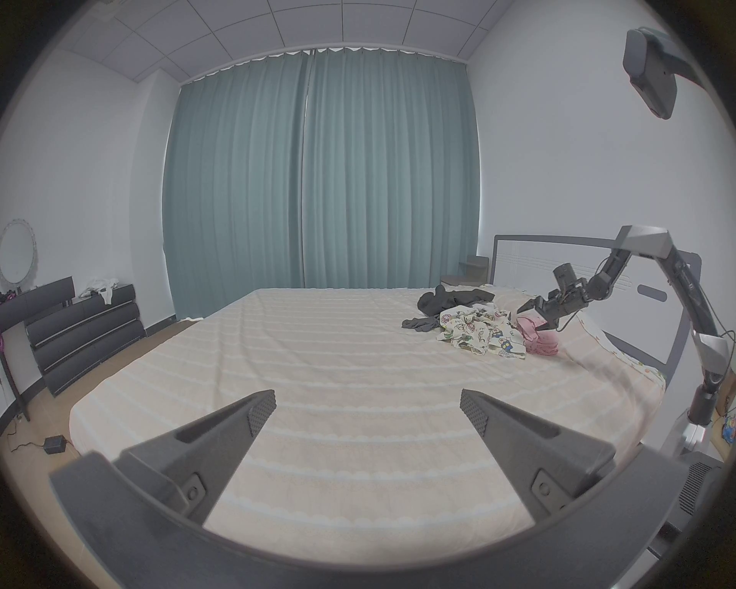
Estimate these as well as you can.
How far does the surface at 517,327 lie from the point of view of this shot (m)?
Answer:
0.66 metres
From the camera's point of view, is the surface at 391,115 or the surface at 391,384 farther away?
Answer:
The surface at 391,115
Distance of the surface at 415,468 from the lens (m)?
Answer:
0.26 metres
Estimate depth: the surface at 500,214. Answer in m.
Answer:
1.41 metres
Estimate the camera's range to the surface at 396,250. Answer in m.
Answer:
1.76 metres
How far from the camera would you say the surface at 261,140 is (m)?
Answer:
1.41 metres
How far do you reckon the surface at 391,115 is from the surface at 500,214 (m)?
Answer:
1.32 metres
